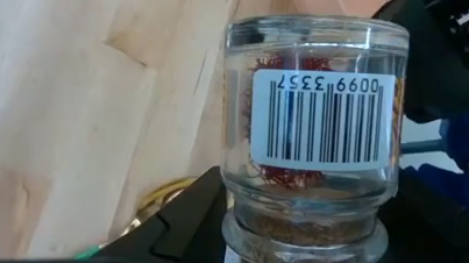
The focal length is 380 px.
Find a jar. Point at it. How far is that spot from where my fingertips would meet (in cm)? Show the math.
Where the fingertips would meet: pixel (295, 180), depth ~ 11.0 cm
Jar: pixel (315, 69), depth ~ 7.0 cm
Forward = object depth - fingertip depth = 7.0 - 11.0 = -4.0 cm
Right of the fingertips ~ 0.0 cm
Down from the fingertips ~ -2.7 cm
Total distance = sqrt(forward**2 + right**2 + down**2) = sqrt((-4.0)**2 + 0.0**2 + (-2.7)**2) = 4.8 cm
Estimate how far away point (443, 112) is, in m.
0.170
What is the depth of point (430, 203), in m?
0.079
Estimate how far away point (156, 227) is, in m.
0.069
